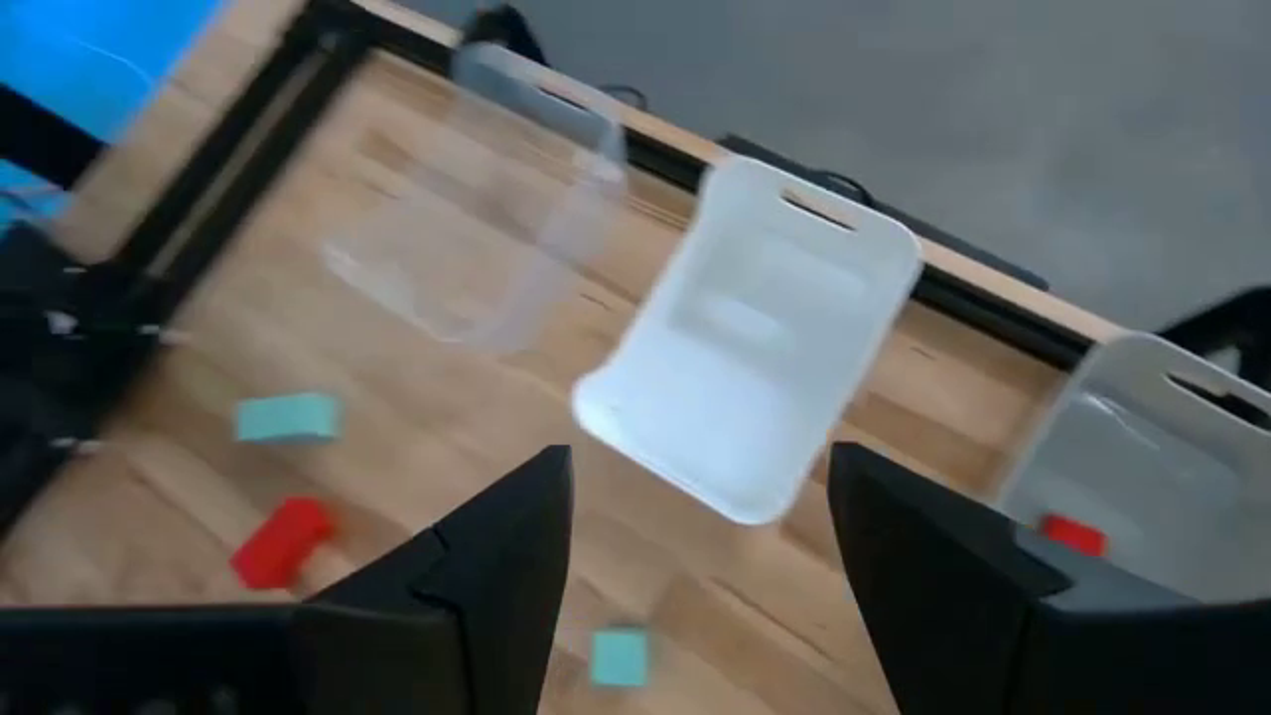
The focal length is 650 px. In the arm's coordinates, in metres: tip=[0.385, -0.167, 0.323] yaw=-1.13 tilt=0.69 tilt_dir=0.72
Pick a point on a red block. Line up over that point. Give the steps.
Red block: at (298, 527)
Where the gripper would land: (776, 537)
Offset right in the image ≈ -0.323 m
Offset up in the image ≈ 0.004 m
Image right, in the arm's axes = (cos(yaw), sin(yaw)) = (cos(-1.13), sin(-1.13)) = (0.427, -0.904)
Image up, in the arm's axes = (-sin(yaw), cos(yaw)) = (0.904, 0.427)
Move = offset right × image right + offset up × image up = -0.323 × (0.427, -0.904) + 0.004 × (0.904, 0.427) = (-0.134, 0.294) m
New position = tip + move = (0.385, -0.167) + (-0.134, 0.294) = (0.251, 0.127) m
Length of the move = √((-0.134)² + 0.294²) = 0.323 m
Lined up before the move (within 0.02 m)? 0.323 ≥ 0.02, so no
